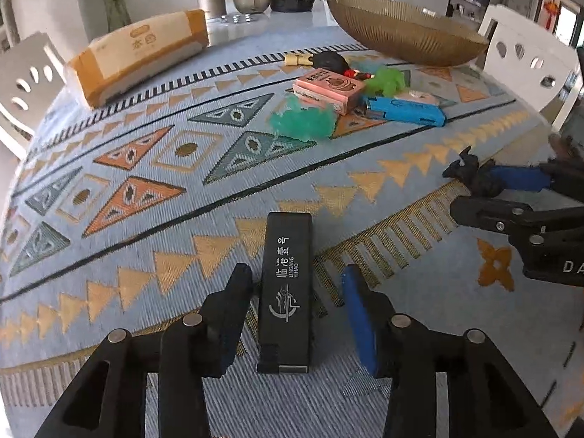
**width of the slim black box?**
2.3 centimeters

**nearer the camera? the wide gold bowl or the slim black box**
The slim black box

